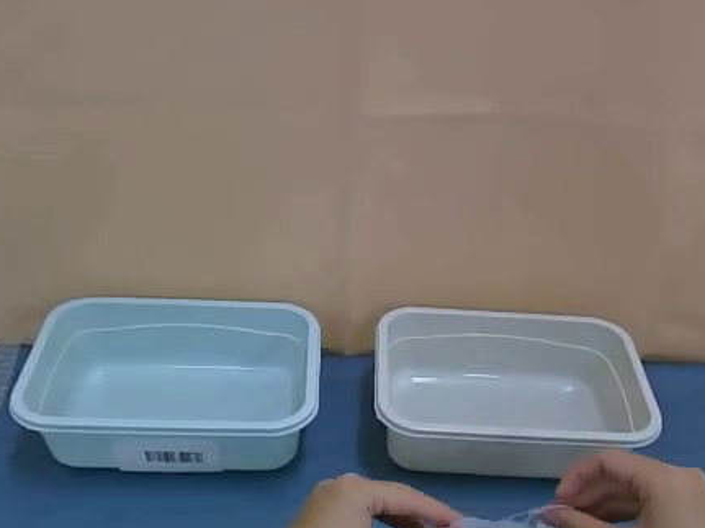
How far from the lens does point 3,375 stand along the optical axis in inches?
27.43

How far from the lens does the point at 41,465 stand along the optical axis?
0.608 metres

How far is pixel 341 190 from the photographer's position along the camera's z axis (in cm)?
63.0

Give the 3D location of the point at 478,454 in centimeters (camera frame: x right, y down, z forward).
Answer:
(9.8, 16.4, 58.3)

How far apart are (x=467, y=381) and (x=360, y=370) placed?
4.44 inches

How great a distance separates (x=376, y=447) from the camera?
661mm

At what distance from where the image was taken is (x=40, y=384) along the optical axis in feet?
2.018

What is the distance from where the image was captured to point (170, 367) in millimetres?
639

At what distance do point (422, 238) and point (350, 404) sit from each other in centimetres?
18.4

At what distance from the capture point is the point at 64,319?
2.117ft

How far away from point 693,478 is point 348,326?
373 mm

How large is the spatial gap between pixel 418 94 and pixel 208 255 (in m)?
0.229

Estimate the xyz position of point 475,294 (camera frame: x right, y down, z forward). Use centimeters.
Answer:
(10.8, 3.1, 68.5)

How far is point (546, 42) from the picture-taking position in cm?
56.6

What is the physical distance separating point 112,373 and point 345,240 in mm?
226

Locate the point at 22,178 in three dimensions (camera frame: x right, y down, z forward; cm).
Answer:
(-25.6, -7.1, 63.0)

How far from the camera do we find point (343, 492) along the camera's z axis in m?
0.439
